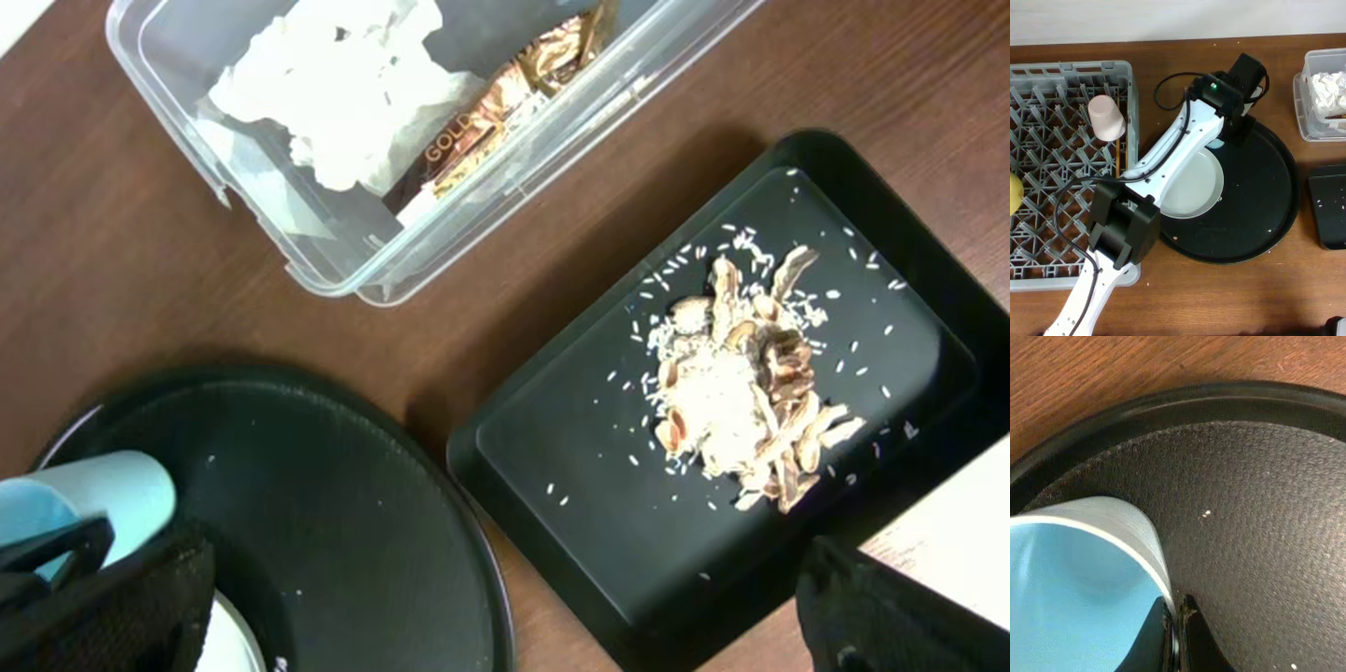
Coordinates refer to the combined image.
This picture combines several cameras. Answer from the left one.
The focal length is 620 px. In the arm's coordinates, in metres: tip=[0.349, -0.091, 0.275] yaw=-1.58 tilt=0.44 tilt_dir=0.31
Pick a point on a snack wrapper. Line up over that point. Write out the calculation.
Snack wrapper: pixel (497, 103)
Spot straight below the gripper: (571, 391)
Offset right in the image ≈ -0.038 m
Offset up in the image ≈ 0.160 m
Image right, in the arm's axes = (cos(yaw), sin(yaw)) = (cos(-1.58), sin(-1.58)) = (-0.009, -1.000)
Image up, in the arm's axes = (-sin(yaw), cos(yaw)) = (1.000, -0.009)
Move = offset right × image right + offset up × image up = -0.038 × (-0.009, -1.000) + 0.160 × (1.000, -0.009) = (0.160, 0.037) m
Goal = tip + move = (0.349, -0.091) + (0.160, 0.037) = (0.509, -0.054) m
Distance to move = √(0.160² + 0.037²) = 0.164 m
Lined up to begin with (within 0.02 m)? 0.164 ≥ 0.02, so no
